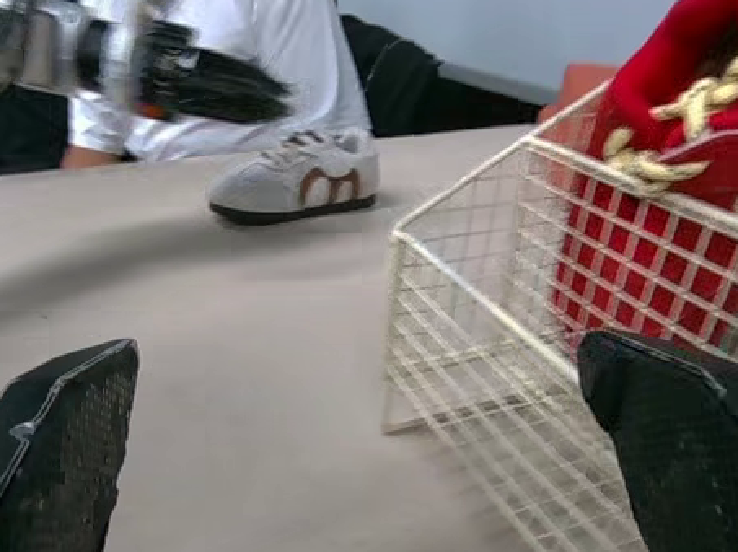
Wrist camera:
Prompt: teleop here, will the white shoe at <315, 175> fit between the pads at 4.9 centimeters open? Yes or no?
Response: no

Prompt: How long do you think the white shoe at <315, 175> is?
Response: 14.4 centimeters

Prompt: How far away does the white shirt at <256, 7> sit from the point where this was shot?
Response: 90.3 centimeters

